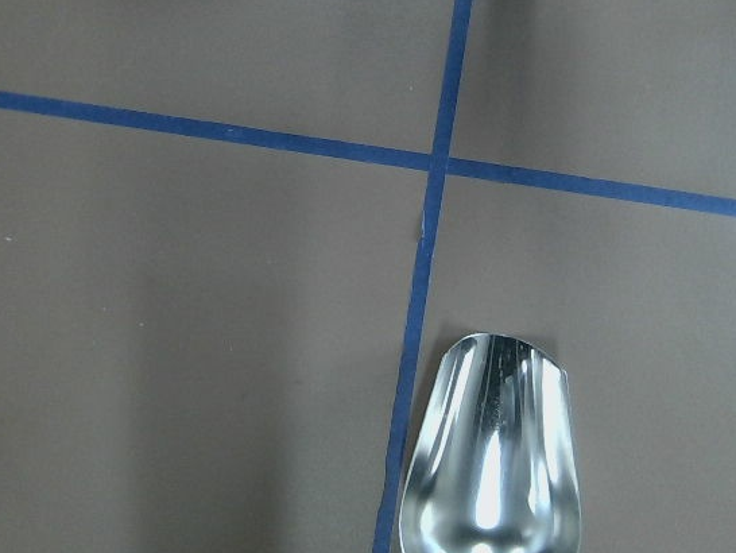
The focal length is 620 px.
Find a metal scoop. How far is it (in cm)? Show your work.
Location: (491, 497)
Edge pixels: (411, 460), (573, 460)
Size in pixels = 573 − 411 = 162 px
True size ≈ 9.3 cm
Depth = focal length × true size / size in pixels = 620 × 9.3 / 162 = 35.6 cm
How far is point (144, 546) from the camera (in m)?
0.368
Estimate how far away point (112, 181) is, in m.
0.364
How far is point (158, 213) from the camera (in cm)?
36.5
